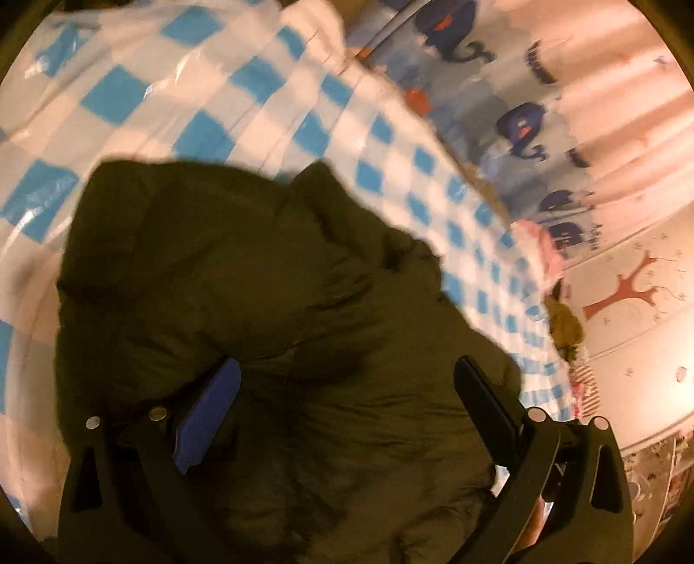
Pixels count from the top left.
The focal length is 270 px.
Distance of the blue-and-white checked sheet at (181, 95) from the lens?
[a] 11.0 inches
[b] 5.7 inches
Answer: [b] 5.7 inches
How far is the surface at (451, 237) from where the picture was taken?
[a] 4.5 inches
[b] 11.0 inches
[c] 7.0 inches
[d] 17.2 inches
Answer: [d] 17.2 inches
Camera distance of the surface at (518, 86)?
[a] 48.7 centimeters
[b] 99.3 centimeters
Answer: [a] 48.7 centimeters
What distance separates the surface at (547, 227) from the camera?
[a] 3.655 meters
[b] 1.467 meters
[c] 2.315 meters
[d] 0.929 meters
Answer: [d] 0.929 meters
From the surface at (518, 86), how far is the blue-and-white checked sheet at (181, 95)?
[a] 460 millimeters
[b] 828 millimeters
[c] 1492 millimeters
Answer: [b] 828 millimeters
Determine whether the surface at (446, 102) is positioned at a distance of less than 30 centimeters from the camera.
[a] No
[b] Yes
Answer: [a] No
